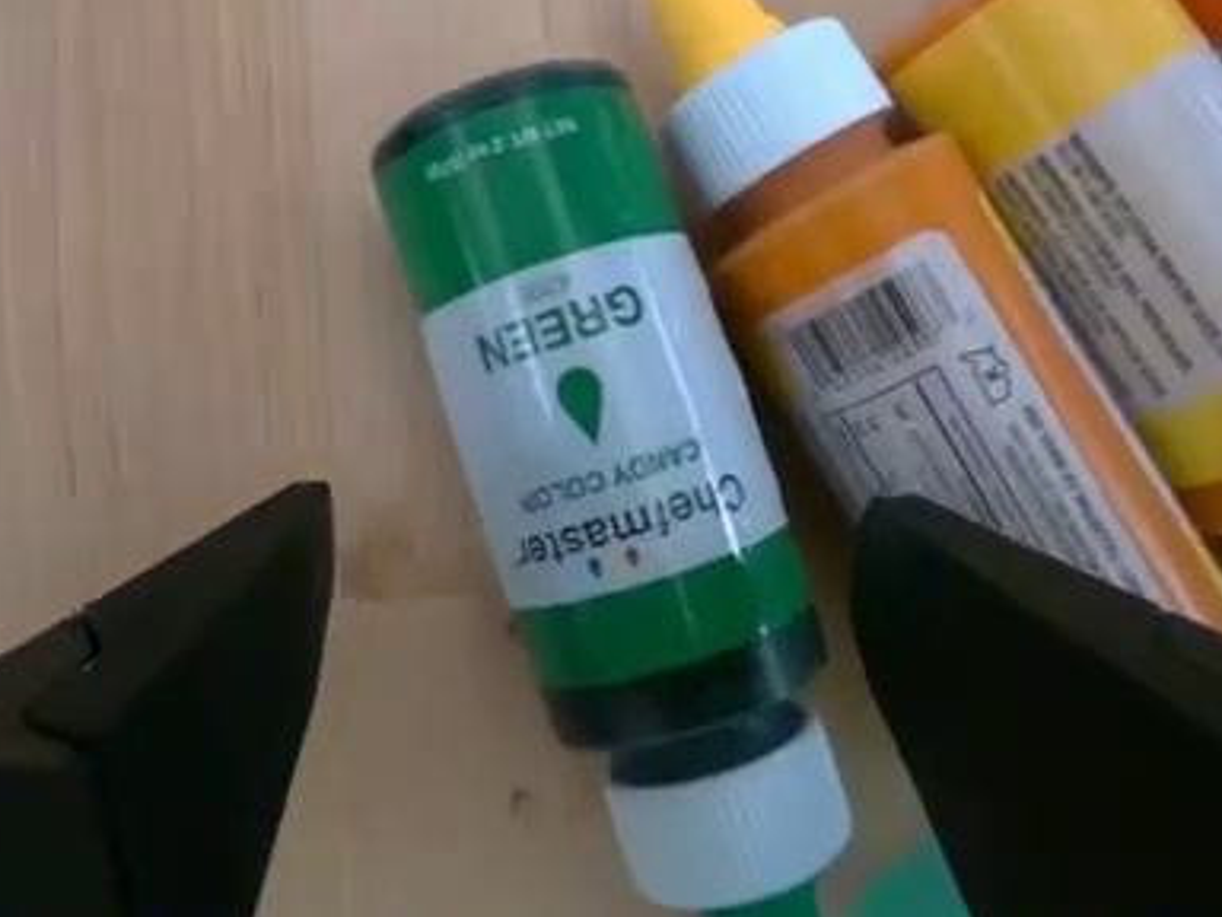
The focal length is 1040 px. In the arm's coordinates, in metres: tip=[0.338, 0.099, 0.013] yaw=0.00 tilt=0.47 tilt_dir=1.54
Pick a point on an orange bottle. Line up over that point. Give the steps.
Orange bottle: at (956, 374)
Spot straight below the gripper: (604, 525)
Error right in the image ~ 0.035 m
Error up in the image ~ 0.015 m
Image right, in the arm's axes = (cos(yaw), sin(yaw)) = (cos(0.00), sin(0.00)) = (1.000, 0.000)
Image up, in the arm's axes = (-sin(yaw), cos(yaw)) = (0.000, 1.000)
Move = error right * image right + error up * image up = 0.035 * (1.000, 0.000) + 0.015 * (0.000, 1.000) = (0.035, 0.015) m
Target = tip + move = (0.338, 0.099) + (0.035, 0.015) = (0.373, 0.114) m
Length of the move = sqrt(0.035**2 + 0.015**2) = 0.038 m
Lined up before the move (within 0.02 m)? 0.038 >= 0.02, so no
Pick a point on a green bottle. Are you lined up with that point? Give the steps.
Green bottle: at (603, 533)
Spot straight below the gripper: (604, 525)
Error right in the image ~ -0.001 m
Error up in the image ~ -0.001 m
Image right, in the arm's axes = (cos(yaw), sin(yaw)) = (cos(0.00), sin(0.00)) = (1.000, 0.000)
Image up, in the arm's axes = (-sin(yaw), cos(yaw)) = (0.000, 1.000)
Move = error right * image right + error up * image up = -0.001 * (1.000, 0.000) + (-0.001) * (0.000, 1.000) = (-0.001, -0.001) m
Target = tip + move = (0.338, 0.099) + (-0.001, -0.001) = (0.337, 0.098) m
Length of the move = sqrt((-0.001)**2 + (-0.001)**2) = 0.001 m
Lined up (within 0.02 m)? 0.001 < 0.02, so yes
